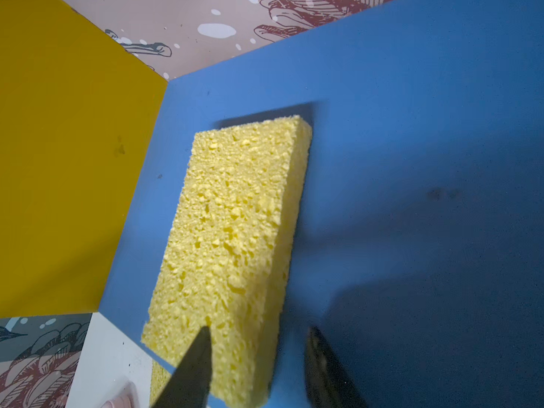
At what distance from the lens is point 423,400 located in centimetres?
8.3

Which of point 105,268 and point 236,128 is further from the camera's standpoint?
point 105,268

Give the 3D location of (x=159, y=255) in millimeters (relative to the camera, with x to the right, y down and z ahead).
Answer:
(-80, 34, 174)

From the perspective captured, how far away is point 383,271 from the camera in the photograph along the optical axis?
0.098 m

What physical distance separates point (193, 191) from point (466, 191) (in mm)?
127

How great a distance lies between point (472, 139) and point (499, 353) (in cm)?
6.5

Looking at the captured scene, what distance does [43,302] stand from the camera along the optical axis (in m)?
0.170

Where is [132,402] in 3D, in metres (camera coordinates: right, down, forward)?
(-0.199, 0.263, 0.353)

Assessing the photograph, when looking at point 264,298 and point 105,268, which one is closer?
point 264,298

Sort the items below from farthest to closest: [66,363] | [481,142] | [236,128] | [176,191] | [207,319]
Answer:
1. [66,363]
2. [176,191]
3. [236,128]
4. [207,319]
5. [481,142]

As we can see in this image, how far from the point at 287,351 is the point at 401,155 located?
91 millimetres

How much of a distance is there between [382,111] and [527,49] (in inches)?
1.87

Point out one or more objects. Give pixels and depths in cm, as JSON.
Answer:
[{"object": "yellow sponge", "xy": [231, 227], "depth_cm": 12.4}]

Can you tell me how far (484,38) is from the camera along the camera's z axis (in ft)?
0.324

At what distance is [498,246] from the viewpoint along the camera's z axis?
0.272ft

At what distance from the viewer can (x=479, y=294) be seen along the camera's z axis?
0.271 ft

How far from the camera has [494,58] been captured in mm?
96

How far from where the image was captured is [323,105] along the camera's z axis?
5.14 inches
